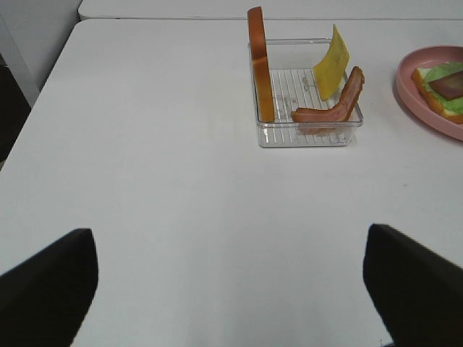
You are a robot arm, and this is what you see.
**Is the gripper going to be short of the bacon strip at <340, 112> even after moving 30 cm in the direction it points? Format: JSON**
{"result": true}

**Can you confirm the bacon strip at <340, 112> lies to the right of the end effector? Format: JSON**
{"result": true}

